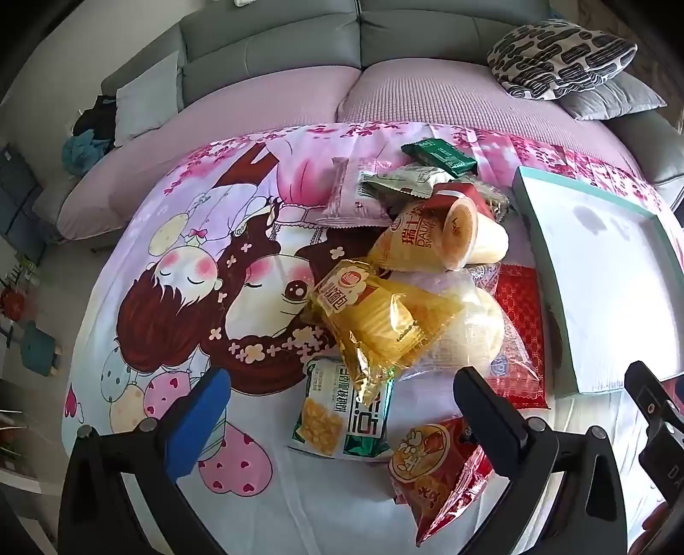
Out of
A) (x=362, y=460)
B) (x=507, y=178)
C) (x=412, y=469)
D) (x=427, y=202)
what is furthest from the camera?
(x=507, y=178)

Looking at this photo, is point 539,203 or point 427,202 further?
point 539,203

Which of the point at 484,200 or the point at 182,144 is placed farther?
the point at 182,144

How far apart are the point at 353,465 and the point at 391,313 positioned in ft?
0.349

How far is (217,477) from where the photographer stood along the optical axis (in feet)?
0.476

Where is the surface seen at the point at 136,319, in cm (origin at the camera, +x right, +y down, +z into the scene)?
(-22.1, 2.7, 22.0)

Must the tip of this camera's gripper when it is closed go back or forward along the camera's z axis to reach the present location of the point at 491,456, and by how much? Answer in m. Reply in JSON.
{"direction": "back", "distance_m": 0.065}

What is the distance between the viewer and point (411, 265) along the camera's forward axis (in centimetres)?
18.2

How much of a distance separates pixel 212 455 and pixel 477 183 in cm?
33.2

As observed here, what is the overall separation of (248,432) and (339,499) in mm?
80

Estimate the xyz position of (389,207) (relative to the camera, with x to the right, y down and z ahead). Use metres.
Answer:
(0.042, -0.075, 0.217)

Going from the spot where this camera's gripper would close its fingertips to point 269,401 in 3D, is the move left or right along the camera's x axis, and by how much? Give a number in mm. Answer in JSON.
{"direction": "left", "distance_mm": 51}

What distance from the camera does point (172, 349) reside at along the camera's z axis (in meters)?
0.202

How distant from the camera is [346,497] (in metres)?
0.133

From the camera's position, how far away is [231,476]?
0.478ft

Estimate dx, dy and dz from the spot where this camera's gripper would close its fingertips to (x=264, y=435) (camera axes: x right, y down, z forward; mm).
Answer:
(-54, 66, 30)

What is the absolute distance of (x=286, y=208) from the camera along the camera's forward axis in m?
0.259

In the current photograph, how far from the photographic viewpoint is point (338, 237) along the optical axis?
0.766 ft

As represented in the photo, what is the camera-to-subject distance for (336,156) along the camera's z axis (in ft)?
0.966

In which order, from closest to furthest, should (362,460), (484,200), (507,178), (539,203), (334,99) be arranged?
(362,460) < (484,200) < (539,203) < (507,178) < (334,99)

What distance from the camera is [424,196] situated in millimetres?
181

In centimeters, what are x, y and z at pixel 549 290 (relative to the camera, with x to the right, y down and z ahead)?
(16.4, -0.3, 15.9)

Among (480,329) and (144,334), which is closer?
(480,329)

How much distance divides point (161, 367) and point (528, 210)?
0.371 m

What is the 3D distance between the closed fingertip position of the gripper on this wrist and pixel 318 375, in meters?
0.030

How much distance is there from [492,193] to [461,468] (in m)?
0.225

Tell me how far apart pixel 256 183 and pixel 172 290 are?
15.7 cm
